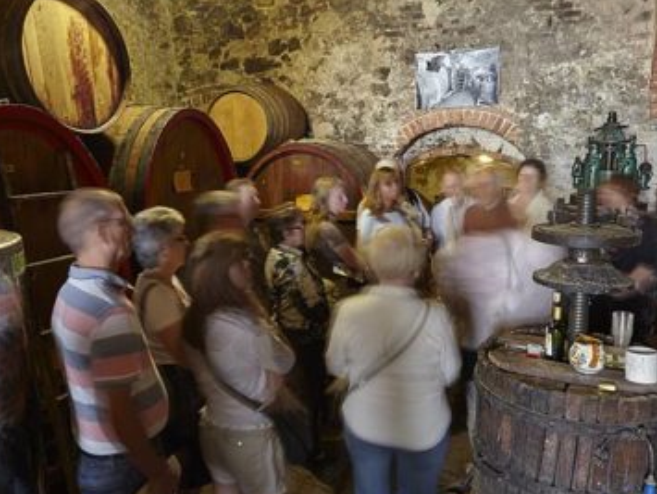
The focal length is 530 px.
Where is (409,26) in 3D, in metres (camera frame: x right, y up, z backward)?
(0.93, 2.48, -5.91)

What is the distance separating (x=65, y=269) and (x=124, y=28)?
4.08 meters

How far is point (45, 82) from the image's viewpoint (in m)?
3.38

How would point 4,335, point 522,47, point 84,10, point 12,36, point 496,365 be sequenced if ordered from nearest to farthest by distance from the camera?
1. point 4,335
2. point 496,365
3. point 12,36
4. point 84,10
5. point 522,47

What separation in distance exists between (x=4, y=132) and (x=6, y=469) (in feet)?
5.76

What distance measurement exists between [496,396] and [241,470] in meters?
1.20

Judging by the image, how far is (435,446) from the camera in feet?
7.50

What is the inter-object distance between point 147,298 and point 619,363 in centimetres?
223

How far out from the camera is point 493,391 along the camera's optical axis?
96.5 inches

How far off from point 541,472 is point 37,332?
8.26 ft

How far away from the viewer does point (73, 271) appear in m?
1.92

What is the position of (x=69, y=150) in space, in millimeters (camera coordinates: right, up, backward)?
(-1553, 580, -3267)

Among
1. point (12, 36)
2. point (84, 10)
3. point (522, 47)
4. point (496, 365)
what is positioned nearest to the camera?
point (496, 365)

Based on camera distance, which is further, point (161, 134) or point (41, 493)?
point (161, 134)

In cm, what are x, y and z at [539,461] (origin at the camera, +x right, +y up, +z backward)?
(95, -97, -231)

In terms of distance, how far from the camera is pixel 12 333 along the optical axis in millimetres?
2084

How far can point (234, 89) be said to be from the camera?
575 cm

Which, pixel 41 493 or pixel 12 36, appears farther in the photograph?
pixel 12 36

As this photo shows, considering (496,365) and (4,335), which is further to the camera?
(496,365)

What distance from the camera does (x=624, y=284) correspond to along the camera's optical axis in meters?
2.27

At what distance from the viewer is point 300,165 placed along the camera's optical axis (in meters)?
5.30

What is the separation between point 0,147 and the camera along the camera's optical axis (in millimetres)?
2899

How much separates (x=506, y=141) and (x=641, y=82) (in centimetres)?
139
